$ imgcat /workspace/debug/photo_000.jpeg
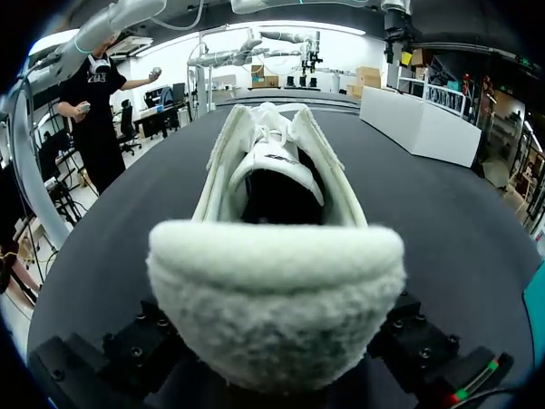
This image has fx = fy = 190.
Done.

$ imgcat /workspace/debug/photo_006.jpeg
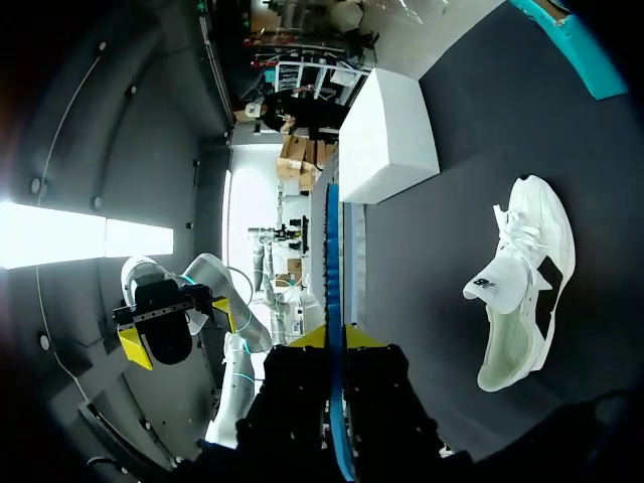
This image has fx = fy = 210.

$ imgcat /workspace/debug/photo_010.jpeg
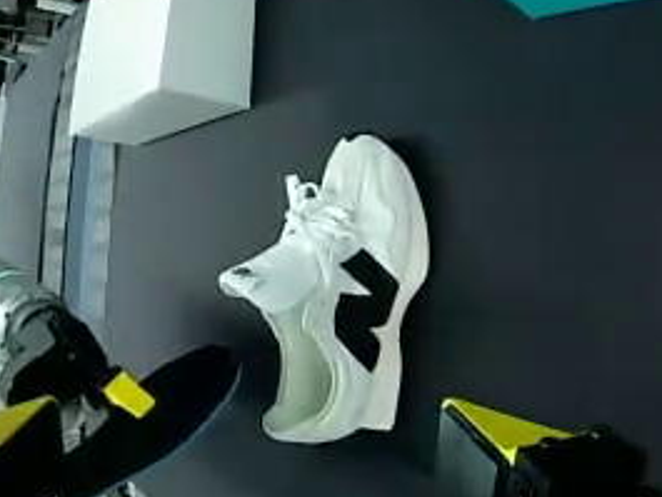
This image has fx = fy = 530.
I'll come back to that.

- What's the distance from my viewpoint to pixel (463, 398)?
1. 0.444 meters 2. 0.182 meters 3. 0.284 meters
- 1. 0.444 meters
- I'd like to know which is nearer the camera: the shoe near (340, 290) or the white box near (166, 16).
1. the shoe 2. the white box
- 1. the shoe
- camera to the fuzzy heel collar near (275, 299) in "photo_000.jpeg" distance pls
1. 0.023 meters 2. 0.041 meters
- 2. 0.041 meters
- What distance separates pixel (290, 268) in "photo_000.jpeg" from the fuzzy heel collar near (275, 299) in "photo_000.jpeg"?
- 0.009 meters.
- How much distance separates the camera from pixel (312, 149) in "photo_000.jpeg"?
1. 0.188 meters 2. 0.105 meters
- 2. 0.105 meters
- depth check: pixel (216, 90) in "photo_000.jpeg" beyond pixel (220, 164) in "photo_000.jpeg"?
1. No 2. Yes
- 2. Yes
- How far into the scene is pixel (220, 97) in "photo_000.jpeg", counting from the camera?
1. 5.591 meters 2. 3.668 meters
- 2. 3.668 meters
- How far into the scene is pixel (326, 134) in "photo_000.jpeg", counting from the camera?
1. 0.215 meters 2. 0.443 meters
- 2. 0.443 meters
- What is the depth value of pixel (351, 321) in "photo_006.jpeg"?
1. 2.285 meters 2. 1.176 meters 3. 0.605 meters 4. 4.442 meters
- 2. 1.176 meters
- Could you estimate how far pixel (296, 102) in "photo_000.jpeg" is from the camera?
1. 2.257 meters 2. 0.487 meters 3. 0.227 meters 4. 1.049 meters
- 4. 1.049 meters
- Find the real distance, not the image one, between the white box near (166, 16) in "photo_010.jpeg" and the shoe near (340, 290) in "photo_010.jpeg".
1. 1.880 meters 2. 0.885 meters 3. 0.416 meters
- 3. 0.416 meters
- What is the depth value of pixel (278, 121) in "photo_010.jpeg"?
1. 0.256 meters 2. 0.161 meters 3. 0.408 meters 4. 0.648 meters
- 4. 0.648 meters
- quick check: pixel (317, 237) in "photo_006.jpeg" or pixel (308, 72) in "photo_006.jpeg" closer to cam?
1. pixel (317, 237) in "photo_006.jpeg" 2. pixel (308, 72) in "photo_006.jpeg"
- 1. pixel (317, 237) in "photo_006.jpeg"
